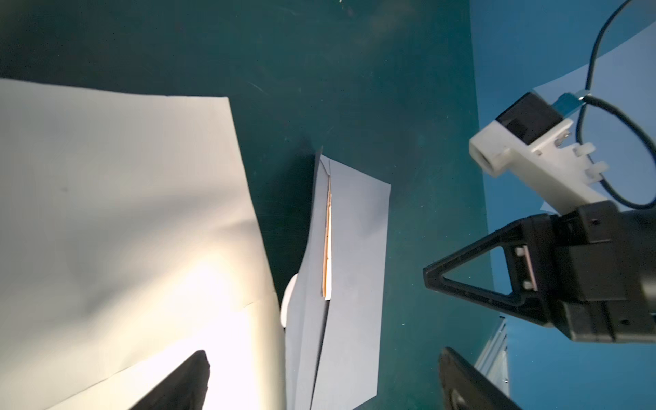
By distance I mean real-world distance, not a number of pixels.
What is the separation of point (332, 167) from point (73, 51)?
0.164m

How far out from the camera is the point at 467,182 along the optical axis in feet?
1.327

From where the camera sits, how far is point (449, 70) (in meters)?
0.359

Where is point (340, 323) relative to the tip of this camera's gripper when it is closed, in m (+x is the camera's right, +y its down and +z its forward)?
(0.015, 0.038, 0.119)

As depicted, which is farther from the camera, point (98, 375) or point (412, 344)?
point (412, 344)

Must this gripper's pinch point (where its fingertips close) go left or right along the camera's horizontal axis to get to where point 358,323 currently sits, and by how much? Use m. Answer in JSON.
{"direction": "right", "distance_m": 0.035}

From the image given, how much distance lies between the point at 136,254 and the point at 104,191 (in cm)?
3.3

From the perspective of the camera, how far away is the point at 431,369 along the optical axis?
12.76 inches

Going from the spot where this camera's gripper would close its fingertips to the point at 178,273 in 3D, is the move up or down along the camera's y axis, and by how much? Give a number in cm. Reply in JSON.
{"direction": "up", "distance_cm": 2.3}

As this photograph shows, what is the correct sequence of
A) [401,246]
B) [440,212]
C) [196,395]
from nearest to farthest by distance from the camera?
1. [196,395]
2. [401,246]
3. [440,212]

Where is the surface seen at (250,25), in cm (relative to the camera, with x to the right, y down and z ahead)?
(-5.1, -13.0, 16.2)

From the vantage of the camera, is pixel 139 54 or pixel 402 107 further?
pixel 402 107

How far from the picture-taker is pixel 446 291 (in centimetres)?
18.5

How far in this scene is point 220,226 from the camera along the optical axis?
0.149 metres

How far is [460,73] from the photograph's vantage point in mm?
382

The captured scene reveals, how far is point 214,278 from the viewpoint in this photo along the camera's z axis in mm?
146

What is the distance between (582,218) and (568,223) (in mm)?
10

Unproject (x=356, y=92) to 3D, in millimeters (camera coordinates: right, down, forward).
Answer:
(33, -121, 228)

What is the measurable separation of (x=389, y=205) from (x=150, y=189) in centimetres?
21.8

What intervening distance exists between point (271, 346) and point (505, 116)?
231mm

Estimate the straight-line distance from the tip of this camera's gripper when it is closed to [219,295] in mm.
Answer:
86

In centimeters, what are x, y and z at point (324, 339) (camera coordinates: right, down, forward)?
(0.1, 9.8, 20.3)

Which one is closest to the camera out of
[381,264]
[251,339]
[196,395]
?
[196,395]

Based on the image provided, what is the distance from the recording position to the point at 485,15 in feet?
1.321

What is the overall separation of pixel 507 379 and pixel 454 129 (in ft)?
1.930

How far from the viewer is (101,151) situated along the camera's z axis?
11.5cm
